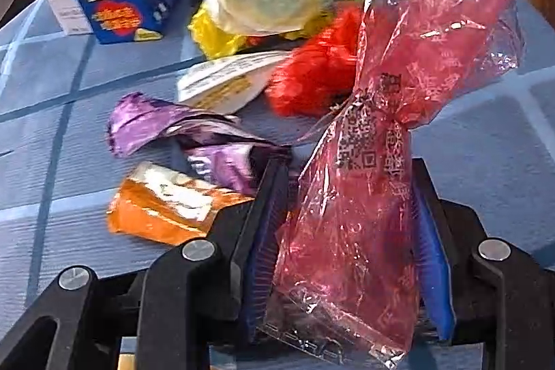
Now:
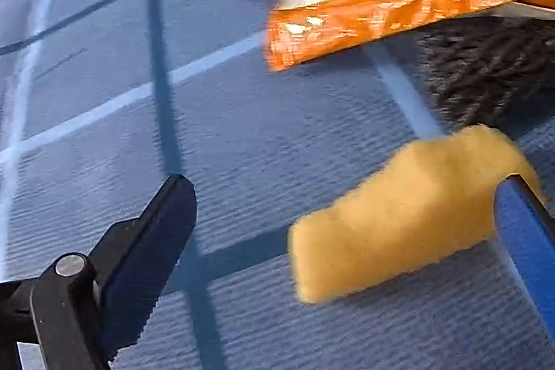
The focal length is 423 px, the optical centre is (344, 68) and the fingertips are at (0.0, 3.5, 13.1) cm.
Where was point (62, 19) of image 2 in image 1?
[5, 112]
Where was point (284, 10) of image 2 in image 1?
[129, 180]
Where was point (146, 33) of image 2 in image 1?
[48, 157]
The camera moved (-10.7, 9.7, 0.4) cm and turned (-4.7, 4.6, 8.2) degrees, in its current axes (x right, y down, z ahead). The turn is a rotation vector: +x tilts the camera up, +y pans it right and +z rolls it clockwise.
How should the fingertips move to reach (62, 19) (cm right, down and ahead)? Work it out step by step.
Match in image 1: (5, 112)
Lens distortion: too large to triangulate
Depth by eye ≈ 25.7 cm
Right of the camera ≈ -20.6 cm
Down from the camera ≈ -3.6 cm
From the fingertips = (right, down, depth) − fingertips = (-20.6, -3.6, 25.7) − (0.0, 3.5, 13.1) = (-20.6, -7.1, 12.6) cm
Would closing now pinch that exact spot? no
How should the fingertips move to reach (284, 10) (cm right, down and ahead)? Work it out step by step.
Match in image 1: (129, 180)
Lens distortion: too large to triangulate
Depth by eye ≈ 20.0 cm
Right of the camera = (x − centre x) × depth / focal length = (284 − 344) × 20.0 / 423 = -2.8 cm
Down from the camera = (y − centre y) × depth / focal length = (10 − 68) × 20.0 / 423 = -2.7 cm
From the fingertips = (right, down, depth) − fingertips = (-2.8, -2.7, 20.0) − (0.0, 3.5, 13.1) = (-2.8, -6.2, 6.9) cm
Would closing now pinch that exact spot? no
